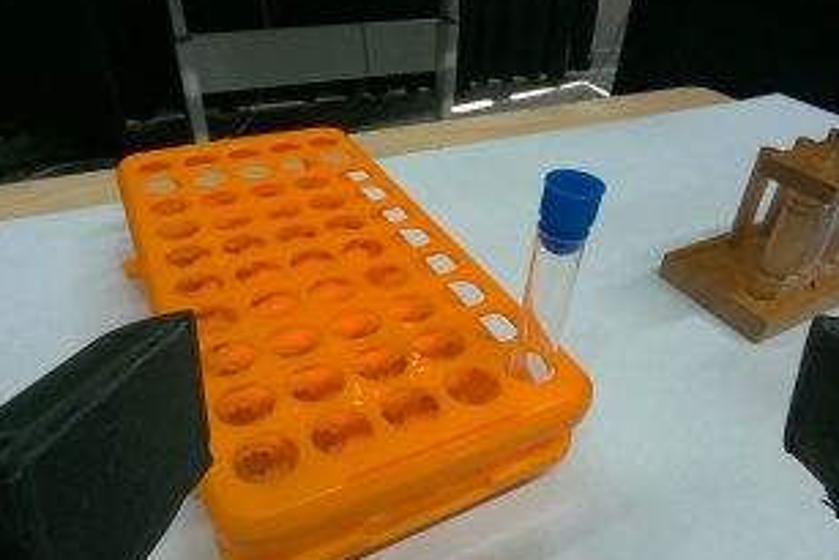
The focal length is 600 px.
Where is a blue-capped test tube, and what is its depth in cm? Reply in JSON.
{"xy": [575, 189], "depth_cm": 16.2}
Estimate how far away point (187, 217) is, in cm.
26.3
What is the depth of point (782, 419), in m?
0.254
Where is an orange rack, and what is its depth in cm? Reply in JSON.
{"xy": [378, 422], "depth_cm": 17.8}
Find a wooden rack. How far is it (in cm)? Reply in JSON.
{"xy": [728, 271], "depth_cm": 31.6}
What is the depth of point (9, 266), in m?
0.310
